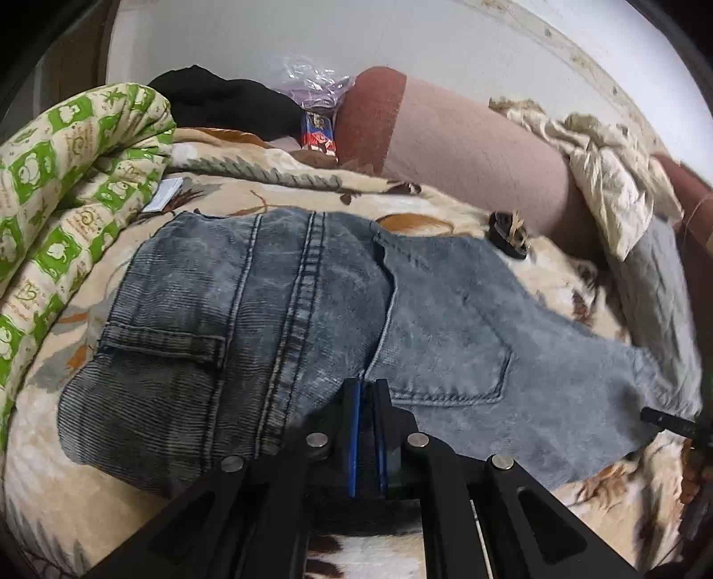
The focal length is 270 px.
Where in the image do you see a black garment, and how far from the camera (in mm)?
(222, 103), 299 mm

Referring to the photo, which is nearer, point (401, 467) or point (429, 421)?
point (401, 467)

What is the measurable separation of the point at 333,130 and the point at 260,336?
460 mm

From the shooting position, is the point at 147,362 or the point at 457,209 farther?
the point at 457,209

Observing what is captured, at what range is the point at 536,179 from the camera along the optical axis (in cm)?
40.5

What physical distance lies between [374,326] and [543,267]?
0.39 m

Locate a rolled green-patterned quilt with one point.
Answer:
[67,177]

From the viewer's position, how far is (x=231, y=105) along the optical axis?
30.2 centimetres

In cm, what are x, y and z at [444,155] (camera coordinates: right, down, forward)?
(14.2, -26.7, 39.4)

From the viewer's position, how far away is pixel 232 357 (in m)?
0.10

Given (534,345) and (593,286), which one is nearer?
(534,345)

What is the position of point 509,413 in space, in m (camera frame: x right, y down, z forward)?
(0.091, 0.061, 0.141)

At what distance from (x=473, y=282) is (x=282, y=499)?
20.7 cm

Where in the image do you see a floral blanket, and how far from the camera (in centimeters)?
[250,187], 28.0 centimeters

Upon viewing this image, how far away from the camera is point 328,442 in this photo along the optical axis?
70 millimetres

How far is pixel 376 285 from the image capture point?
0.15m

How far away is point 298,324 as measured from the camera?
11.2 centimetres

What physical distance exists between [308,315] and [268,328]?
0.060 ft

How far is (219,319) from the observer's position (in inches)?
3.96

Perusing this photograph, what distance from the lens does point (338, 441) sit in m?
0.07
